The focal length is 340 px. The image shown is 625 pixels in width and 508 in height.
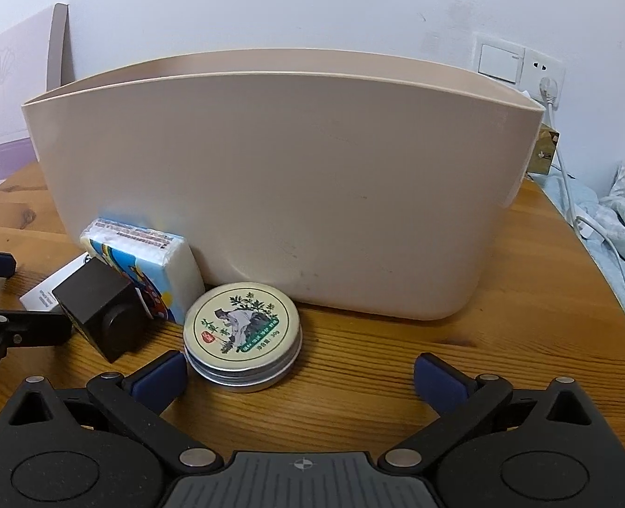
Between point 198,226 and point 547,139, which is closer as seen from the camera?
point 198,226

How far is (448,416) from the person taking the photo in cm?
6.9

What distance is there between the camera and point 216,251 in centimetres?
16.3

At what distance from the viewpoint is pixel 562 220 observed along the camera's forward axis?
298mm

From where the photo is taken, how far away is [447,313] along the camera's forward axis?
6.71 inches

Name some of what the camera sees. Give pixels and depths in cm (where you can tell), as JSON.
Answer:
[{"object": "tissue pack", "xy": [152, 256], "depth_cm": 14.4}, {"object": "dark brown cube", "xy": [106, 312], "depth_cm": 14.0}, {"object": "wall socket", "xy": [535, 72], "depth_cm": 44.5}, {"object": "tall beige bin", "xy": [278, 181], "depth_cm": 13.2}, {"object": "white cable", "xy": [568, 190]}, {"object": "white box", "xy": [45, 293], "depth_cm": 16.5}]

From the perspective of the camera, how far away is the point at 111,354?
0.476ft

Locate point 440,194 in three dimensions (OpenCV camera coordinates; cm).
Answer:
(4.7, -2.2, 12.3)

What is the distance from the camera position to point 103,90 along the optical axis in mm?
117

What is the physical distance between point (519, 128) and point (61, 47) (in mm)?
826

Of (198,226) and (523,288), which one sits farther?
(523,288)

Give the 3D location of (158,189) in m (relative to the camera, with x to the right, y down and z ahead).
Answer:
(-0.069, -0.030, 0.146)

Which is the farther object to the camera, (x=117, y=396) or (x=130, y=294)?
(x=130, y=294)

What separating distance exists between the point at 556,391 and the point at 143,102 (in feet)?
0.558

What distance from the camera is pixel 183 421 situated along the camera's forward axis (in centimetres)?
12.9

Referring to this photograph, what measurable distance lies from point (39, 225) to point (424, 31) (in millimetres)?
583

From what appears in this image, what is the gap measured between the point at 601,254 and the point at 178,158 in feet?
1.664

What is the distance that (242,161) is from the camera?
0.421 ft
